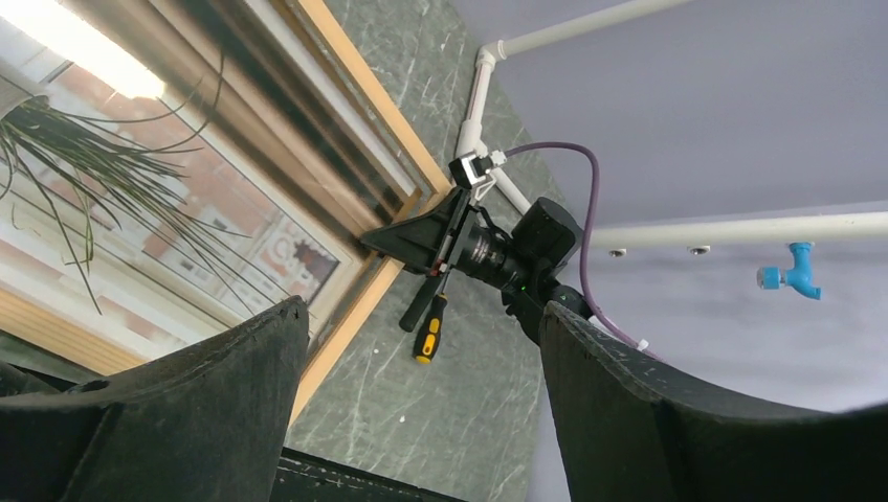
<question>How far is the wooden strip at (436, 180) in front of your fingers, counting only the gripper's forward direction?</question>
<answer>About 34.7 centimetres</answer>
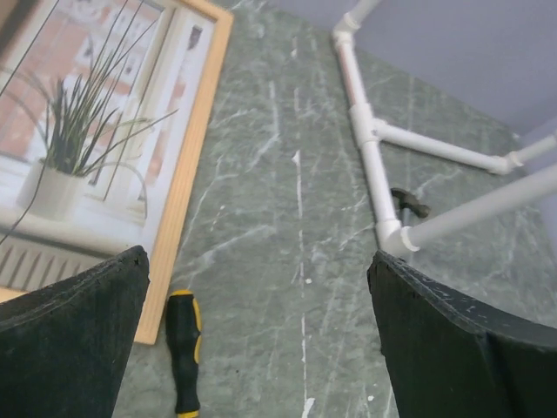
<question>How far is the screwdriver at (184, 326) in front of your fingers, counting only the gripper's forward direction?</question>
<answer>About 4.2 centimetres</answer>
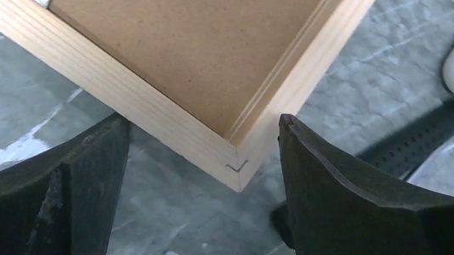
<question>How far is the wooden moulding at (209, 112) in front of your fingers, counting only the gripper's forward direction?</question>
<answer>About 0.7 centimetres</answer>
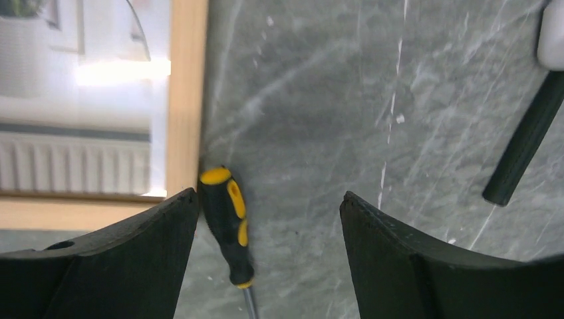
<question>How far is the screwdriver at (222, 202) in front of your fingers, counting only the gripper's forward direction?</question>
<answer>About 2.2 centimetres</answer>
